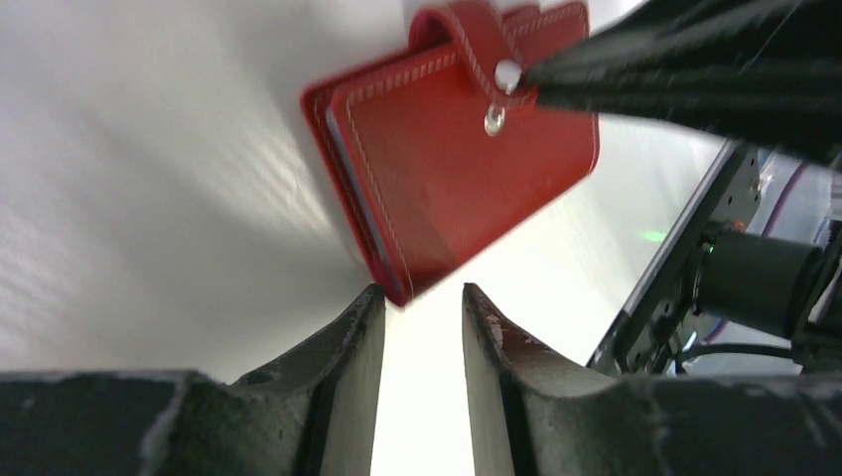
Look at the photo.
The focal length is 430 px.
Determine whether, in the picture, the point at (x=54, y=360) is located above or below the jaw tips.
below

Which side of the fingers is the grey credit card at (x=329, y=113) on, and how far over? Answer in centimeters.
left 2.4

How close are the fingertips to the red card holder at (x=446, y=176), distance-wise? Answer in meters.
0.042

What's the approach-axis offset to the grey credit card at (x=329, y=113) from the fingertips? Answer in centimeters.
1.8

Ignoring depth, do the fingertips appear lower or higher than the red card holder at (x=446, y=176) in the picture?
lower

